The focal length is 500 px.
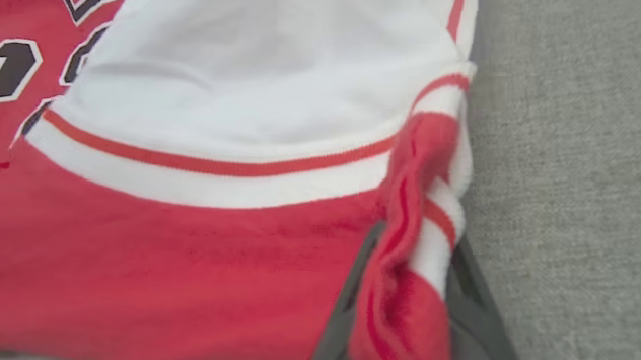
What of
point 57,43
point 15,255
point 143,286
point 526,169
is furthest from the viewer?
point 57,43

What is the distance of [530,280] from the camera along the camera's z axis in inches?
3.54

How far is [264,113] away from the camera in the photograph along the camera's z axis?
13.3cm

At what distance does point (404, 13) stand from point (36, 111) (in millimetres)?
154

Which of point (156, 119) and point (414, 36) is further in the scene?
point (156, 119)

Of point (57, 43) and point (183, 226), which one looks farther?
point (57, 43)

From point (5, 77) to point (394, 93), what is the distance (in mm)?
186

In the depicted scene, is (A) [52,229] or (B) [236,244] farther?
(A) [52,229]

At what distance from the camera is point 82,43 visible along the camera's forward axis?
0.733 ft

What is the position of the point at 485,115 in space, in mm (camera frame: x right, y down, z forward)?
(40, -16, 117)

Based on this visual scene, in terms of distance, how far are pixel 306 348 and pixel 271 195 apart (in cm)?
3.7

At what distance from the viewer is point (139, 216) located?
13.4 cm

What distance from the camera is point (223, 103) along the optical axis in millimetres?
141

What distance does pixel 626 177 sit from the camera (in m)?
0.09

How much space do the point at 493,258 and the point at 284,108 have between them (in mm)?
65

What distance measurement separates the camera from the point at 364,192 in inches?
4.24

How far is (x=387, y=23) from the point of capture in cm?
12.3

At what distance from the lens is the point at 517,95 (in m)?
0.12

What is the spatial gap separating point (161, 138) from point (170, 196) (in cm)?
1.9

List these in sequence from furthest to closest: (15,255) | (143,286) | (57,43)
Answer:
(57,43), (15,255), (143,286)

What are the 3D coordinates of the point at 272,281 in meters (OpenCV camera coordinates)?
(-0.010, 0.022, 0.112)

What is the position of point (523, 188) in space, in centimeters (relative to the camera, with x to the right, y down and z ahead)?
(4.3, 0.2, 10.1)

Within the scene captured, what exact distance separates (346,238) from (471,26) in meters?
0.07
